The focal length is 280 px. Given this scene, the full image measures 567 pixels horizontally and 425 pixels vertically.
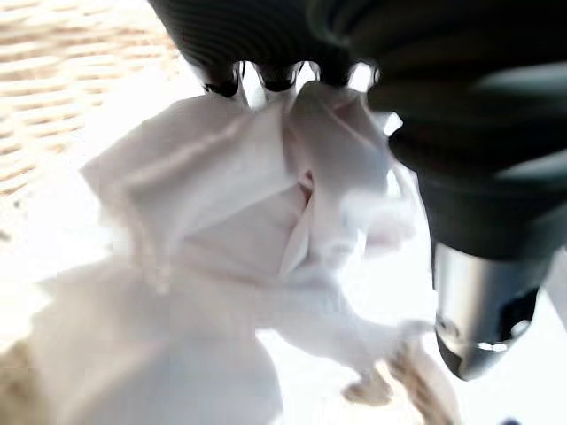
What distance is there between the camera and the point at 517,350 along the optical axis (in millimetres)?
127

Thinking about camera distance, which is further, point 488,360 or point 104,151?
point 104,151

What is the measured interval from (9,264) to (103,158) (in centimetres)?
4.5

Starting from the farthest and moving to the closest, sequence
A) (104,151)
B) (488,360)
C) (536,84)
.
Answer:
(104,151) > (488,360) > (536,84)

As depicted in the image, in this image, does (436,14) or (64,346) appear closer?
(436,14)

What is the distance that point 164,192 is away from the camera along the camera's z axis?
0.099 metres

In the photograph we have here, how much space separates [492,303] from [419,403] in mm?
59

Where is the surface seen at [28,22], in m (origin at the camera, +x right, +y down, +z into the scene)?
(-0.102, -0.081, 0.106)

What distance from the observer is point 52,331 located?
3.10 inches

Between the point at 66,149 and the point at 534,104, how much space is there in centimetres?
17.3

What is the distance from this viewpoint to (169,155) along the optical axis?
102 mm

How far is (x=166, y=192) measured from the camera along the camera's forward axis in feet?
0.326

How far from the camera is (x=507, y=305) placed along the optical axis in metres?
0.065

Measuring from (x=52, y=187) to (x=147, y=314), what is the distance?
7.0cm

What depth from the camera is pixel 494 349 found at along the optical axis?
0.074m

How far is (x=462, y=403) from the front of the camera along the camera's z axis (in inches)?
4.19

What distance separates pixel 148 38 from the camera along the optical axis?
0.151 metres

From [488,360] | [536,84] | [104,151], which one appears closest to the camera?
[536,84]

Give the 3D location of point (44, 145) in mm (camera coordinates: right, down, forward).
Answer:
(-113, -38, 128)

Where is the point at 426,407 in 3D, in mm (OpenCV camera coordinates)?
(50, 66, 102)

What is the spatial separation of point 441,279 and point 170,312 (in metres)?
0.084

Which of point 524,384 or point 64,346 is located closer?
point 64,346

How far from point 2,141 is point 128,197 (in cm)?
6.8
